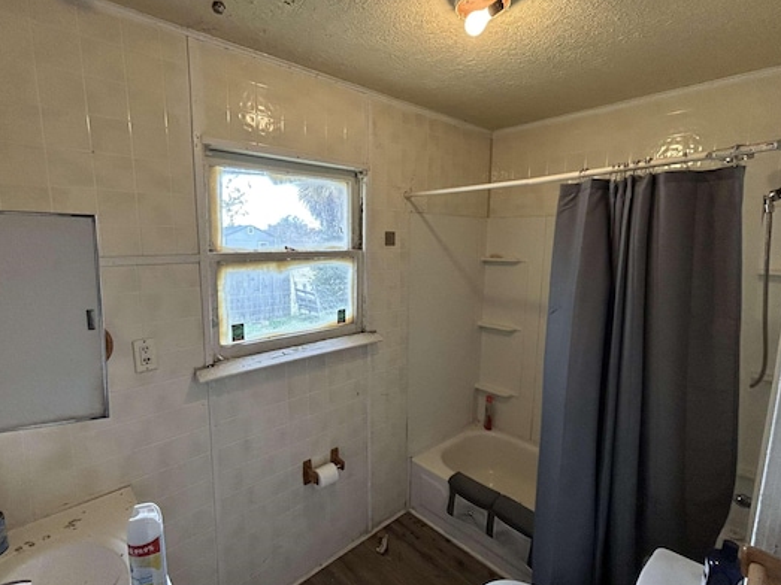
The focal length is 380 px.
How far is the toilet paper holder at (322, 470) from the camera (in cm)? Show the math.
Edge pixels: (302, 466), (345, 466)
Real size ≈ 20.7 cm
Apparent size = 345 - 302 = 43 px
Depth = focal length · real size / apparent size = 380 · 20.7 / 43 = 182.9 cm
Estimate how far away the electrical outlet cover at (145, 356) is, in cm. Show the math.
Edge pixels: (144, 339), (144, 372)
Real size ≈ 11.9 cm
Apparent size = 372 - 339 = 33 px
Depth = focal length · real size / apparent size = 380 · 11.9 / 33 = 137.0 cm
